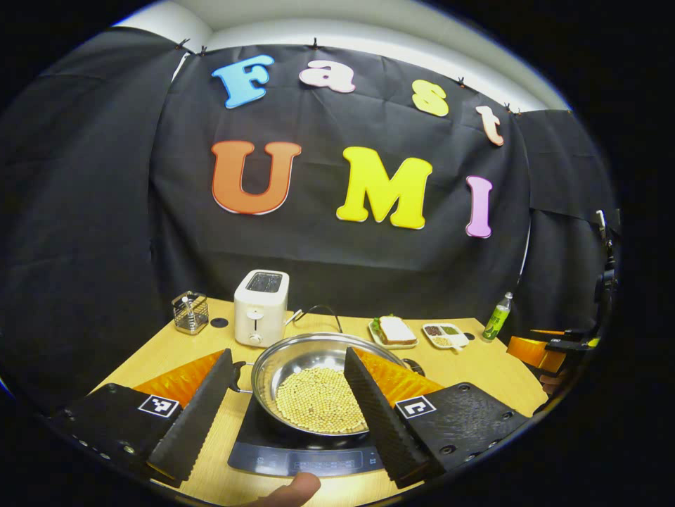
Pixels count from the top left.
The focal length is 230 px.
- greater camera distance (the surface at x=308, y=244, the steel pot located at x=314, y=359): the surface at x=308, y=244
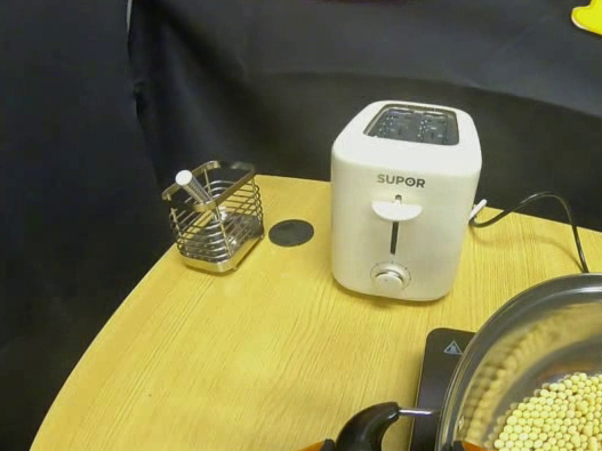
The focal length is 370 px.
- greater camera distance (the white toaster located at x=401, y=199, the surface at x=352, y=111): the surface at x=352, y=111
